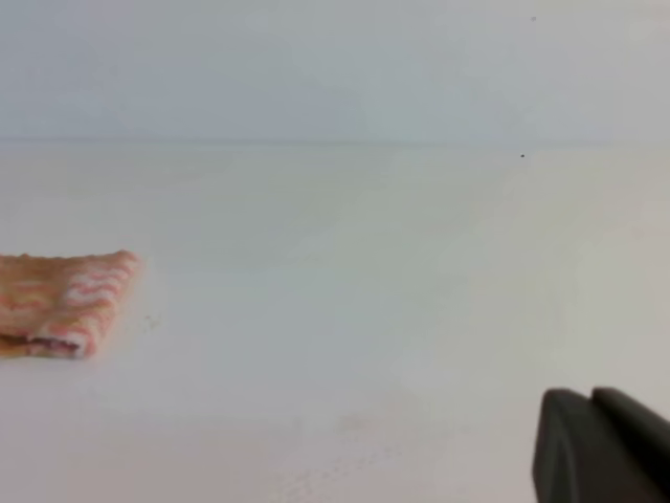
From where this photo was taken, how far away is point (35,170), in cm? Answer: Roughly 51.1 centimeters.
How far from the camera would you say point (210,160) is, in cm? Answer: 55.6 centimeters.
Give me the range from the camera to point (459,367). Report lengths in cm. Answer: Looks like 34.9 centimeters.
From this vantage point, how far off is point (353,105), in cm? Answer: I'd estimate 59.9 centimeters.
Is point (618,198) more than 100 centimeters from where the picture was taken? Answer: No.
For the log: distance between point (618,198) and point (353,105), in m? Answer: Somewhere around 0.246 meters.
